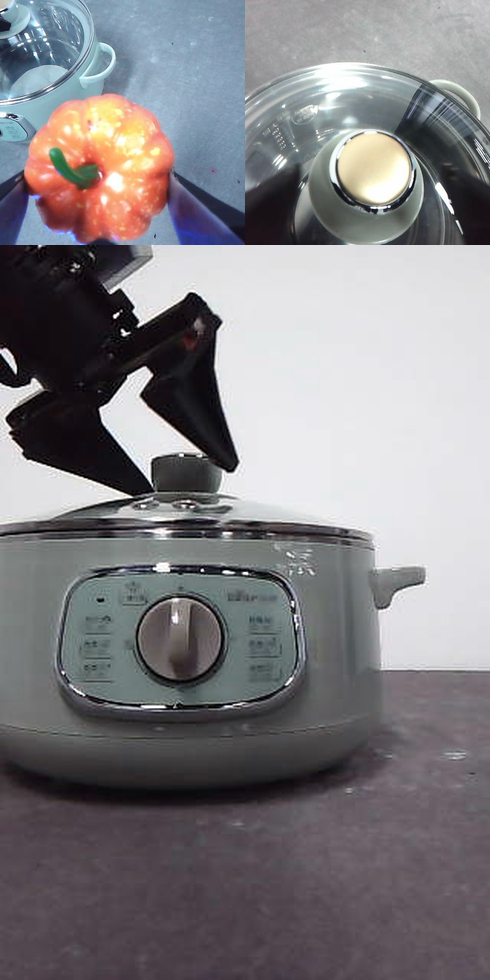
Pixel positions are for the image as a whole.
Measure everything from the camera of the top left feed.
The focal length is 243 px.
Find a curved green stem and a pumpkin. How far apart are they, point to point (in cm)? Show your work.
Curved green stem: at (69, 168), depth ~ 9.9 cm
Pumpkin: at (101, 167), depth ~ 10.9 cm
Offset across the image ~ 1.3 cm
Depth offset = 10.9 - 9.9 = 1.0 cm
Straight-line distance = sqrt(offset across the image**2 + depth offset**2) = sqrt(1.3**2 + 1.0**2) = 1.6 cm
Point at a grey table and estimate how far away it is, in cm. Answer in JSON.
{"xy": [201, 70], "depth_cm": 47.2}
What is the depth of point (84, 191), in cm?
10.6
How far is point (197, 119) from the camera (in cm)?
42.2
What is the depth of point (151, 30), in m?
0.54
